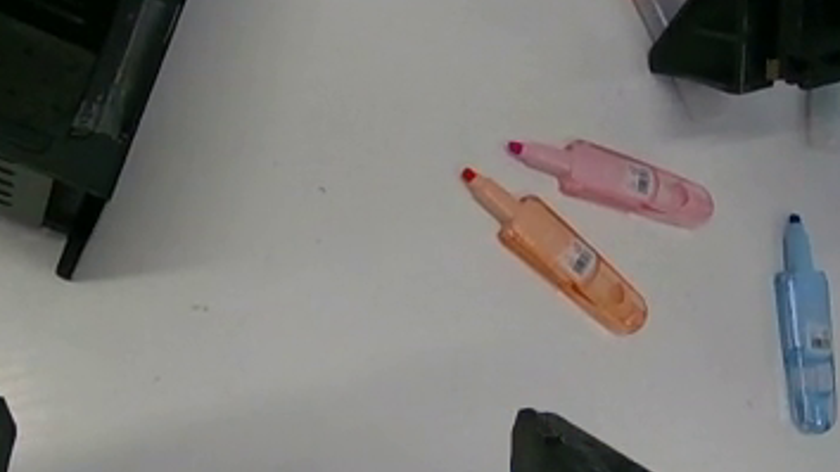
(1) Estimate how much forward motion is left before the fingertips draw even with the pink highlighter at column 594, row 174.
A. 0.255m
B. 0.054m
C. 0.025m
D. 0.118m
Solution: A
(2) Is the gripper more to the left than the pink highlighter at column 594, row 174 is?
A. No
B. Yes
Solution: B
